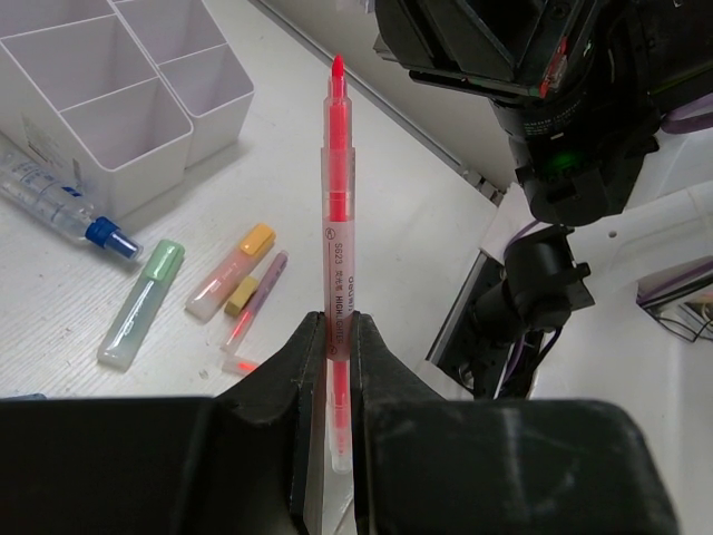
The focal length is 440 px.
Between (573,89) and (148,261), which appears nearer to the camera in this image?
(573,89)

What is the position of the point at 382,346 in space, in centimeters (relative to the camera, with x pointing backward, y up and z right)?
(-10.9, -1.8, 0.6)

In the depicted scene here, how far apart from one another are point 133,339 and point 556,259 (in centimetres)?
36.9

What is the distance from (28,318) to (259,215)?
0.714 ft

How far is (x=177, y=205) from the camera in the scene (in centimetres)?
42.0

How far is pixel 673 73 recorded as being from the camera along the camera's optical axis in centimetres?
20.9

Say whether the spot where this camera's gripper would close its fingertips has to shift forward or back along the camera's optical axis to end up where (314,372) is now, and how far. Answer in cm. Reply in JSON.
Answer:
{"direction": "back", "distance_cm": 5.7}

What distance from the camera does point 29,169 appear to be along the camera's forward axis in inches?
13.56

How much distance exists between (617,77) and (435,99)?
48.1cm

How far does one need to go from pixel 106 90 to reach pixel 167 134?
0.07 metres

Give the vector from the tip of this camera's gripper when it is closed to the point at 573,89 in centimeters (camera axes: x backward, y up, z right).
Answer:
(-7.0, 11.0, 11.5)

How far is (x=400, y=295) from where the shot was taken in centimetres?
48.8

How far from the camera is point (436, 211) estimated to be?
1.942 ft

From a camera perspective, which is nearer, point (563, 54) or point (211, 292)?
point (563, 54)

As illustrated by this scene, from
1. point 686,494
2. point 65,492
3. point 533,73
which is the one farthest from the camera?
point 686,494

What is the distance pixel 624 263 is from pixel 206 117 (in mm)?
397

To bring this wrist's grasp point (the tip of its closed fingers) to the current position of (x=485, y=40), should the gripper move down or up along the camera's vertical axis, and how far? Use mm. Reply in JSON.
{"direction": "up", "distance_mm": 91}

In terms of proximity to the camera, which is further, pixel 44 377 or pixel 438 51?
pixel 44 377

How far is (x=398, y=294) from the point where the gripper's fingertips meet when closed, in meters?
0.34

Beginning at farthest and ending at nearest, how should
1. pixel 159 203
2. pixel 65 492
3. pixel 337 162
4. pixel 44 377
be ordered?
pixel 159 203 > pixel 44 377 > pixel 337 162 > pixel 65 492

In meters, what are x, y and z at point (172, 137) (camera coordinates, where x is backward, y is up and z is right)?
(-0.400, 0.126, -0.173)

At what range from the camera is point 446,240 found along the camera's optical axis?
1.872 ft

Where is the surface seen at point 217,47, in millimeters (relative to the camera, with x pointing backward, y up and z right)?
(-426, 223, -140)

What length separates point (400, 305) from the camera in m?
0.48

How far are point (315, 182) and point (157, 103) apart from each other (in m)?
0.19

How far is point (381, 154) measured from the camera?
0.60m

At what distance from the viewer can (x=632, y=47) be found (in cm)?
20.7
